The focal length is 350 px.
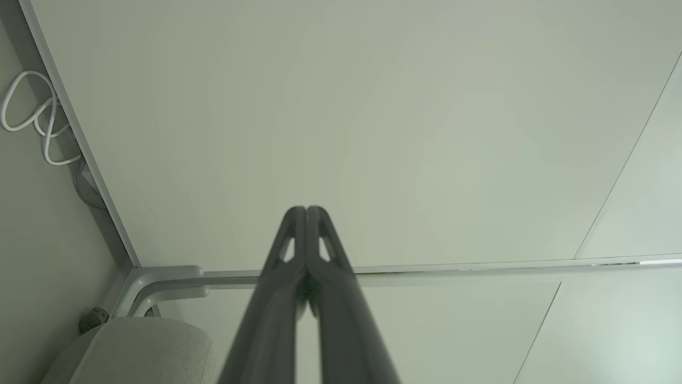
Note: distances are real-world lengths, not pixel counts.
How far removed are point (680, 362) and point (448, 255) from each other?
109.7 cm

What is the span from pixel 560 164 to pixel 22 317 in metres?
1.12

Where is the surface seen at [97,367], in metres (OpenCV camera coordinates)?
(-0.421, 0.306, 0.553)

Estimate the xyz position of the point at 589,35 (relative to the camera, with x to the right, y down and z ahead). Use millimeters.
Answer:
(441, -278, 622)

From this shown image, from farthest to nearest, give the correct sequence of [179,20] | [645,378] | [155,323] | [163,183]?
[645,378] > [163,183] > [155,323] > [179,20]

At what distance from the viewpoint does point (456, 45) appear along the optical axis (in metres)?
0.62

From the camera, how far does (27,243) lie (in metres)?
0.59

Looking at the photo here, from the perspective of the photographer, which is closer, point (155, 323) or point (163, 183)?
point (155, 323)

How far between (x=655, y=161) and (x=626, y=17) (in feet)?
1.17

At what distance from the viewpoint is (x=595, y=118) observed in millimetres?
713

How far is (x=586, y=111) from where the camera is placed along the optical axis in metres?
0.70

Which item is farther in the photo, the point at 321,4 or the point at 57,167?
the point at 57,167

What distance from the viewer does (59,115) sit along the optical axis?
0.67 meters

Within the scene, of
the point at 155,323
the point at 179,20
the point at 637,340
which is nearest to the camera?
the point at 179,20

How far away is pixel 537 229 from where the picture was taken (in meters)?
0.88

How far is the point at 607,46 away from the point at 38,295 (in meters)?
1.17

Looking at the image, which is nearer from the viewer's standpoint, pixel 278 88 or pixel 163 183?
pixel 278 88

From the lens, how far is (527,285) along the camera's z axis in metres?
0.96

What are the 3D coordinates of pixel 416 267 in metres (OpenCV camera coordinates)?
(0.200, 0.201, 0.929)

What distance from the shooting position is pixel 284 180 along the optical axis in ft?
2.46

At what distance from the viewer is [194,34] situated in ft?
1.88

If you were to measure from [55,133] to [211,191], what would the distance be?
1.125 ft

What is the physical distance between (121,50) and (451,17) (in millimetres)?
579
